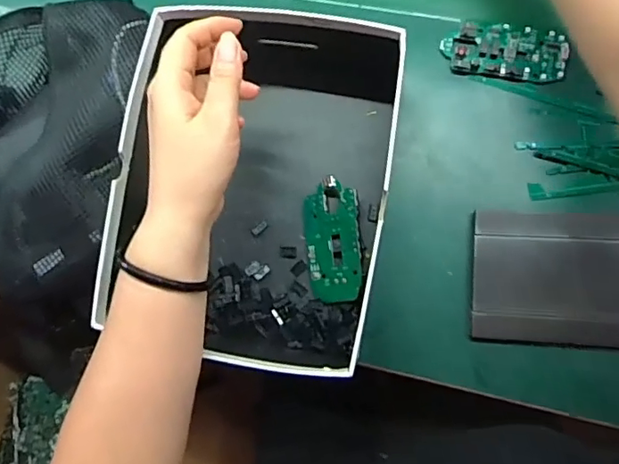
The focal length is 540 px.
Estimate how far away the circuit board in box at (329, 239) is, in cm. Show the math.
Opposite edges: (328, 175), (336, 302)
Real size ≈ 10.4 cm
Apparent size = √((336 − 328)² + (302 − 175)²) = 127 px
Depth = focal length × real size / apparent size = 540 × 10.4 / 127 = 44.2 cm
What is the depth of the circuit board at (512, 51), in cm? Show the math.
Opposite edges: (439, 42), (569, 59)
Real size ≈ 10.8 cm
Apparent size = √((569 − 439)² + (59 − 42)²) = 131 px
Depth = focal length × real size / apparent size = 540 × 10.8 / 131 = 44.5 cm
